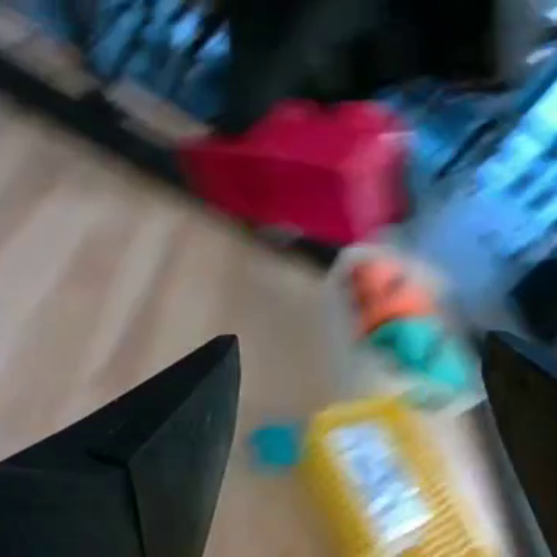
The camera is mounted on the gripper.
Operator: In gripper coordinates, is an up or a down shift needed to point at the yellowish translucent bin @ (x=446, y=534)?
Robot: down
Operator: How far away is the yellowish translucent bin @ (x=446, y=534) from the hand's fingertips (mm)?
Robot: 369
